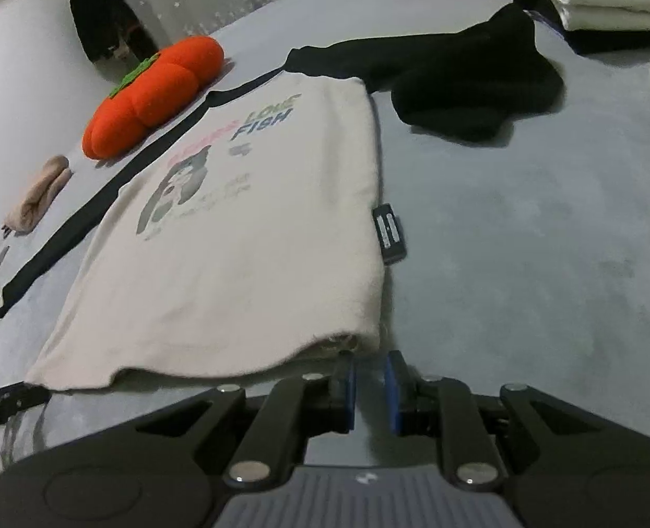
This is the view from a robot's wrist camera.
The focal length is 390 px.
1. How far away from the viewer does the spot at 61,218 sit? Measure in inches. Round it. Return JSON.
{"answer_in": 26}
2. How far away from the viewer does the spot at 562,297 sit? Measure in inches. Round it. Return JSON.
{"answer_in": 6}
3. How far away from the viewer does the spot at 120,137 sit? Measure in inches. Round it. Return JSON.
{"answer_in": 26}
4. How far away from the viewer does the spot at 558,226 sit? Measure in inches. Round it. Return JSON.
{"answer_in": 7}
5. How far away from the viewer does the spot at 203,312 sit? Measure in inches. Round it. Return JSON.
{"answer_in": 10}
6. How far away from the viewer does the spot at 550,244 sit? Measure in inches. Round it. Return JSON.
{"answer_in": 7}
